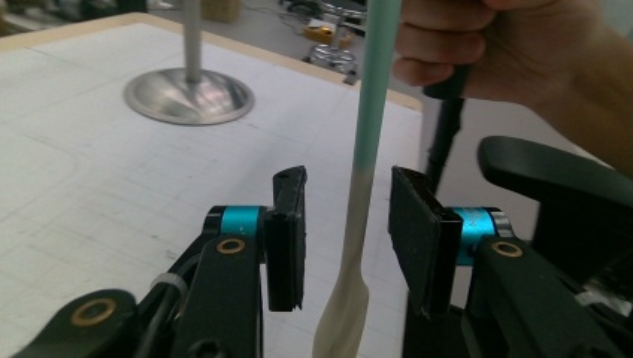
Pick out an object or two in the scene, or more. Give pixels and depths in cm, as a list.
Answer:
- white mat (75,187): 24.8 cm

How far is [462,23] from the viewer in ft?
0.497

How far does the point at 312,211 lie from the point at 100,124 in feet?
0.739

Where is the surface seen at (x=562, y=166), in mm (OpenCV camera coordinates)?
(249, -13, 326)

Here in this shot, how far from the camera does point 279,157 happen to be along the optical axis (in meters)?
0.332

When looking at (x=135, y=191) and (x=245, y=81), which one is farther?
(x=245, y=81)

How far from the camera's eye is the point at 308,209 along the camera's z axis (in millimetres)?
281

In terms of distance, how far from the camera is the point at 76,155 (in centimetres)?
27.4

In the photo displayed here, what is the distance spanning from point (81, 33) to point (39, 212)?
37.0 centimetres

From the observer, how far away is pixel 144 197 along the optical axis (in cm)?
25.4

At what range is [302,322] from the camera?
202mm

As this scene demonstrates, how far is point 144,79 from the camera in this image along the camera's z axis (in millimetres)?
389

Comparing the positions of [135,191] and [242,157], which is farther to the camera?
[242,157]

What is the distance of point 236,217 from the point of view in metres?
0.084

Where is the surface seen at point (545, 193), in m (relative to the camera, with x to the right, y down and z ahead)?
(0.217, 0.013, 0.305)

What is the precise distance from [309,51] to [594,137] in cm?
224.7

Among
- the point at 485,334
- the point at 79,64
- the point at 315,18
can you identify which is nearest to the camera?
the point at 485,334
